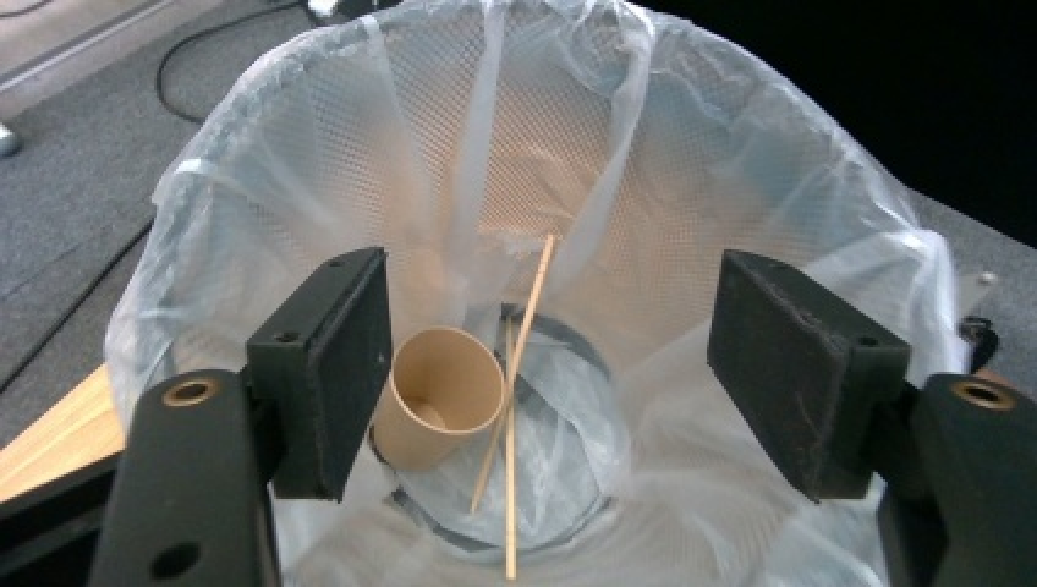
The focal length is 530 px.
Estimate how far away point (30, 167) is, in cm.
117.3
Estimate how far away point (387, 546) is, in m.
0.357
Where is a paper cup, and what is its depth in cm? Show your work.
Pixel: (441, 404)
Endpoints: (378, 451), (483, 346)
Size in the image = √((483 − 378)² + (451 − 346)²) = 148 px
Physical size ≈ 10.0 cm
Distance from the camera = focal length × physical size ÷ size in the image = 530 × 10.0 ÷ 148 = 35.8 cm
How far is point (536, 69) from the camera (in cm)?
22.6
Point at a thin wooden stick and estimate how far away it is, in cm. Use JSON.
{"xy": [549, 245], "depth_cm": 33.1}
